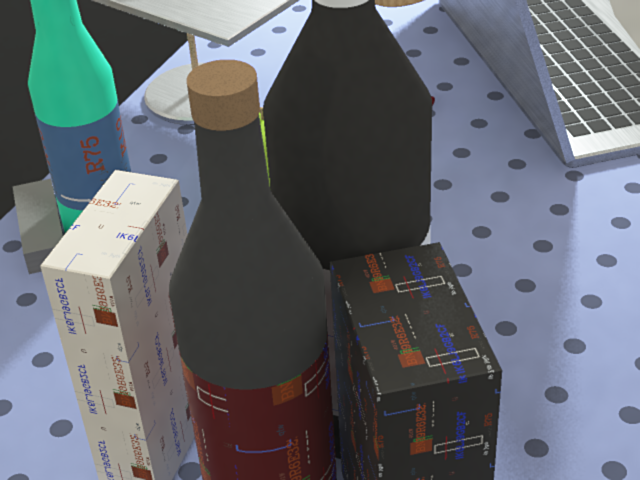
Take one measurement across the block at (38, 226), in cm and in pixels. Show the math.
Actual size ≈ 3.1 cm
Edge pixels: (20, 230), (60, 222)
Size in pixels = √((60 − 20)² + (230 − 222)²) = 41 px
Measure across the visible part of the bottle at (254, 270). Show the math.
Actual size ≈ 7.3 cm
Edge pixels: (171, 276), (321, 266)
Size in pixels = √((321 − 171)² + (276 − 266)²) = 150 px
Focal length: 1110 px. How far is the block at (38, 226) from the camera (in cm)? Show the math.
Depth = focal length × actual size ÷ size in pixels = 1110 × 3.1 ÷ 41 = 83.9 cm
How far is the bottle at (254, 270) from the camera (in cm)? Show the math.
Depth = focal length × actual size ÷ size in pixels = 1110 × 7.3 ÷ 150 = 54.0 cm
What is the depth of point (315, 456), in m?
0.59
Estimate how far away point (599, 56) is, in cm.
103.1
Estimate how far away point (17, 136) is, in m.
2.47
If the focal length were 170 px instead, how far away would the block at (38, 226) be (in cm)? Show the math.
Depth = focal length × actual size ÷ size in pixels = 170 × 3.1 ÷ 41 = 12.9 cm
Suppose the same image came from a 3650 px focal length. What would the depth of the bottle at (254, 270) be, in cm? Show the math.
Depth = focal length × actual size ÷ size in pixels = 3650 × 7.3 ÷ 150 = 177.6 cm
